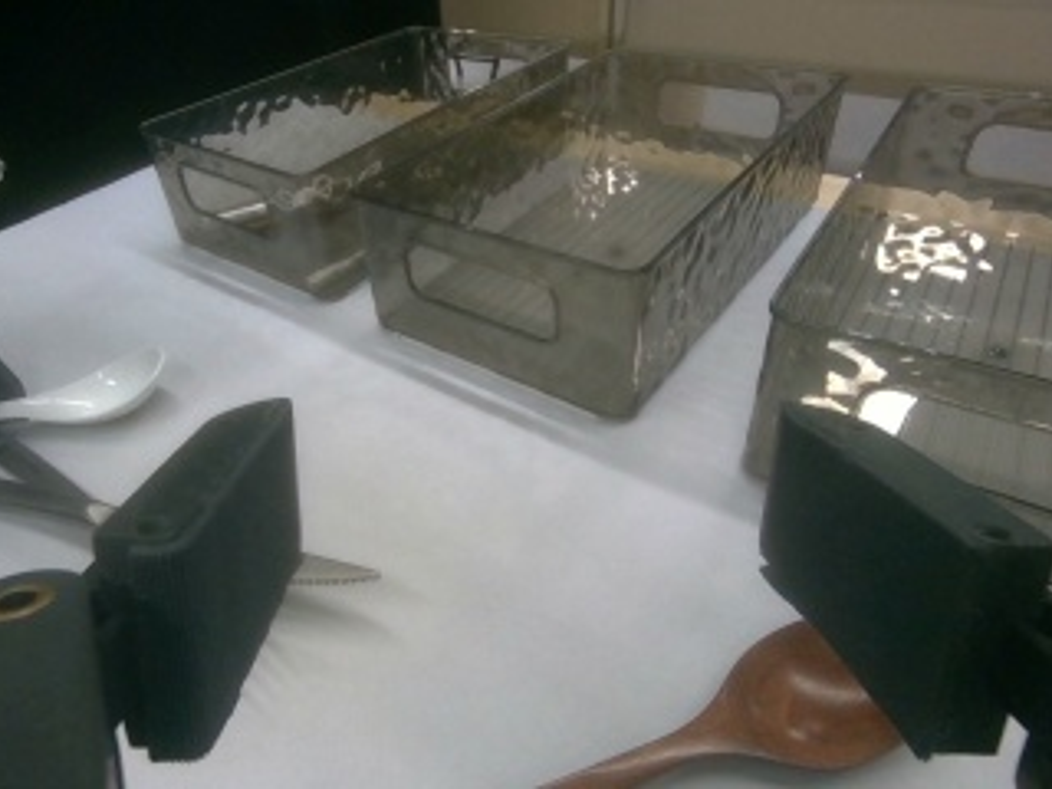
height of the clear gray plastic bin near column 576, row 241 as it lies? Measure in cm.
7.6

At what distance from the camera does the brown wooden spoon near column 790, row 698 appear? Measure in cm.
20.4

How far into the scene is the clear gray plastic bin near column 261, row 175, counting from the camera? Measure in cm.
37.3

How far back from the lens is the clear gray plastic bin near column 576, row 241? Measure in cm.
43.1

